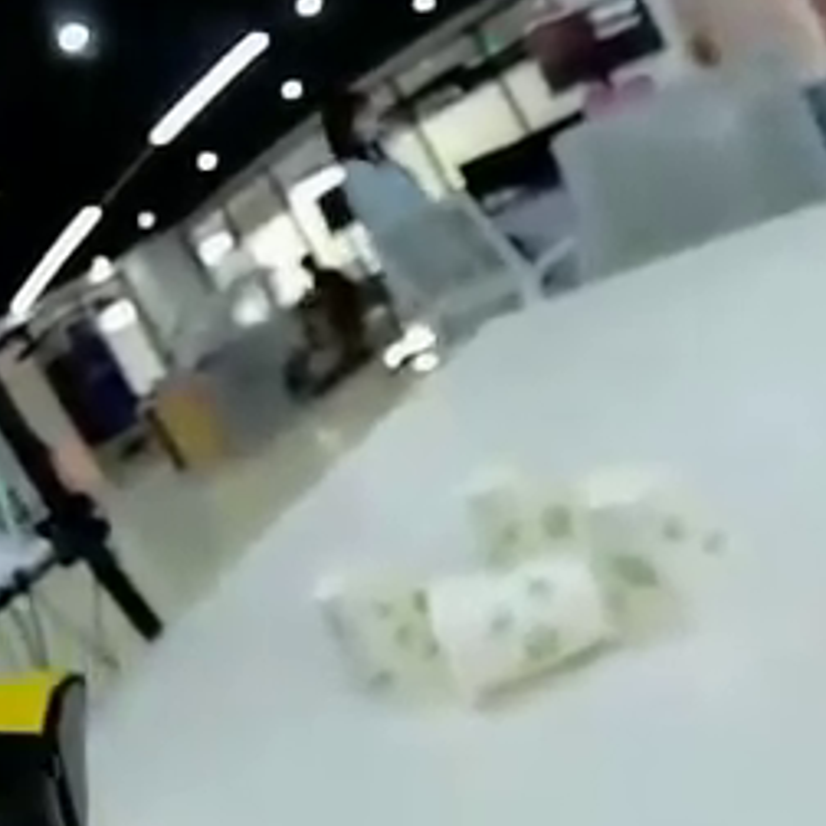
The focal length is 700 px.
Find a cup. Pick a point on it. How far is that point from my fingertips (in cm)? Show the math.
Where the fingertips would meet: at (520, 666), depth ~ 12.8 cm
Cup: at (509, 624), depth ~ 32.5 cm
Forward = object depth - fingertip depth = 32.5 - 12.8 = 19.7 cm
Right of the fingertips ~ 1.2 cm
Down from the fingertips ~ 6.3 cm
Distance = sqrt(forward**2 + right**2 + down**2) = sqrt(19.7**2 + 1.2**2 + 6.3**2) = 20.7 cm
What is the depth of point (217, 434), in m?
5.012
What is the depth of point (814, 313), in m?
0.589
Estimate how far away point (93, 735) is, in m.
0.492
